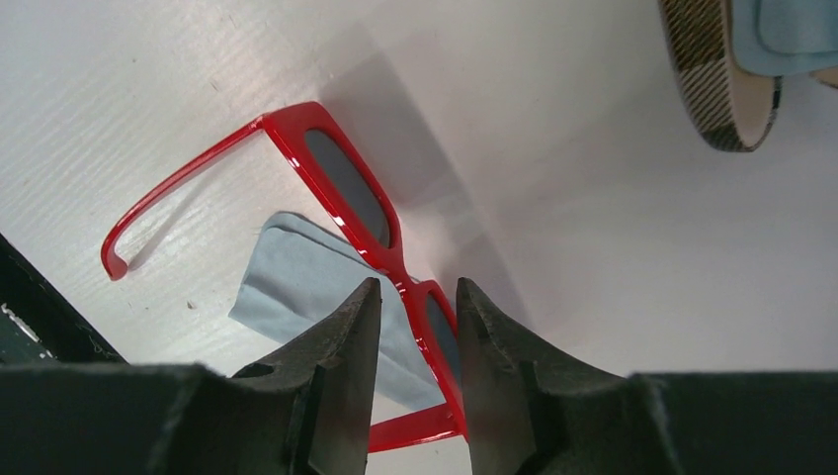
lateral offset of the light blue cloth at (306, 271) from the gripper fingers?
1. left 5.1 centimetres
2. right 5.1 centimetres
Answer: 1. left 5.1 centimetres
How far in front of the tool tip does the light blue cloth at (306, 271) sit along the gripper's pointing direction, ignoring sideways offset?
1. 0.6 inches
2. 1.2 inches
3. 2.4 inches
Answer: 2. 1.2 inches
